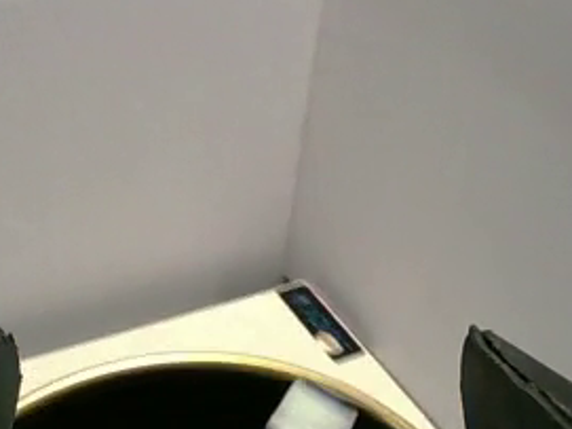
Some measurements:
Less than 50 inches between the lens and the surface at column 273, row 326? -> yes
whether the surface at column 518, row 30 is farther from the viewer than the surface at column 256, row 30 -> no
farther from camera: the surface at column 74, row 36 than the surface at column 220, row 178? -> no
